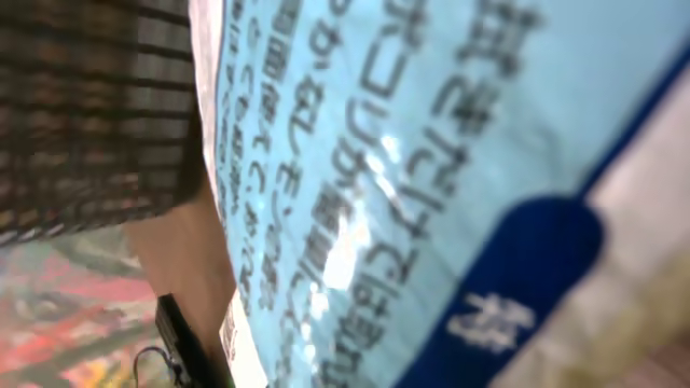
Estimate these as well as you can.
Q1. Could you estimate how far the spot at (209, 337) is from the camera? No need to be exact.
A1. approximately 52 centimetres

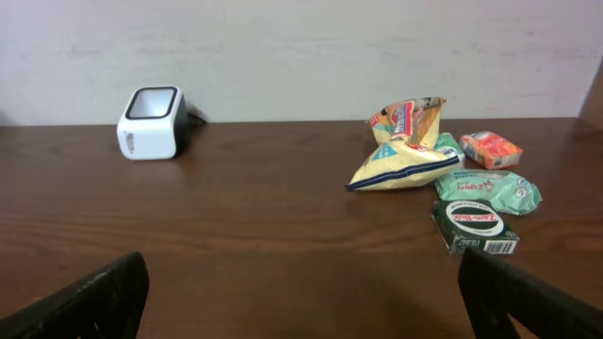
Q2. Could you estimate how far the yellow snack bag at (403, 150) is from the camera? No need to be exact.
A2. approximately 37 centimetres

